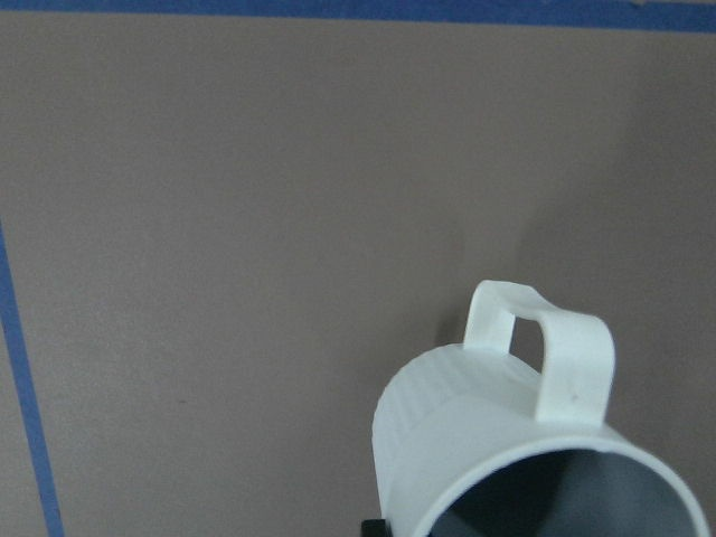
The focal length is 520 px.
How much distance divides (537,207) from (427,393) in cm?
9.3

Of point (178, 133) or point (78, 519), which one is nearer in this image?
point (178, 133)

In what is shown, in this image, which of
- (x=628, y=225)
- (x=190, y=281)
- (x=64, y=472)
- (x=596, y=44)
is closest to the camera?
(x=596, y=44)

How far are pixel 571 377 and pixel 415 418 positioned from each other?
0.168ft

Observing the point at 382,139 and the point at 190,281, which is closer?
the point at 382,139

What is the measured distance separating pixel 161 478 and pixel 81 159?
0.554ft

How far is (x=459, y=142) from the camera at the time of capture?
209 millimetres

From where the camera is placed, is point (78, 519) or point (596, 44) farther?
point (78, 519)

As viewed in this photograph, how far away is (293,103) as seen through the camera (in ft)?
0.687

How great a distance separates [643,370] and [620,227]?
0.230ft

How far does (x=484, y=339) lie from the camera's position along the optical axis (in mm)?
212

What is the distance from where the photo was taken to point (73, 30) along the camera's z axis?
0.677 feet

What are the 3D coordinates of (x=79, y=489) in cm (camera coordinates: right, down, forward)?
(-15.3, 12.0, 28.5)

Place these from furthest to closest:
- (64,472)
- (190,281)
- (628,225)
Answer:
(64,472)
(190,281)
(628,225)

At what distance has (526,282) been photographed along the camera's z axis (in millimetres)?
226

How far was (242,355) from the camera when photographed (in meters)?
0.250

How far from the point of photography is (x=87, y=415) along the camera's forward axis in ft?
0.880

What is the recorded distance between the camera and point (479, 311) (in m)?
0.215

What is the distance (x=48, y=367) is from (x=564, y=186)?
0.258 m

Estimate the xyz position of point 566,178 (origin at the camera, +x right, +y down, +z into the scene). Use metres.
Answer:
(0.084, -0.038, 0.211)

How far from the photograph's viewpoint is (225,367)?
25.2 centimetres

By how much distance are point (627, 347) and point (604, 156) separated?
8.7 centimetres

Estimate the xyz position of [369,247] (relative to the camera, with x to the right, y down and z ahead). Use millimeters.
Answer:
(5, -10, 227)
